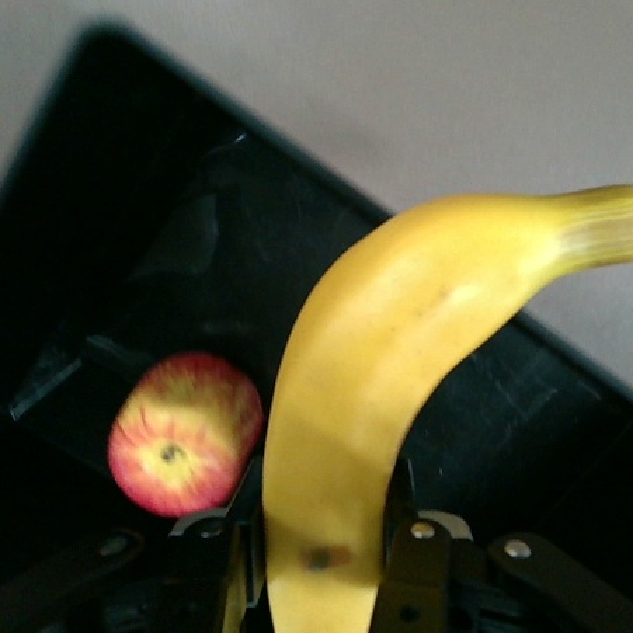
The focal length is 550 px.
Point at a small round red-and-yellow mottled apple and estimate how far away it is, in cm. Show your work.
Position in the image: (185, 430)
Endpoints: (147, 509), (222, 359)
Size in the image = sqrt((222 - 147)**2 + (509 - 359)**2) = 168 px
True size ~ 7.9 cm
Depth = focal length * true size / size in the image = 550 * 7.9 / 168 = 25.9 cm
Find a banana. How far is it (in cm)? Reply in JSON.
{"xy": [430, 285], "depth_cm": 11.4}
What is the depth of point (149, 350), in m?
0.305
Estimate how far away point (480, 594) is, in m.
0.106
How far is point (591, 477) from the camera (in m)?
0.315
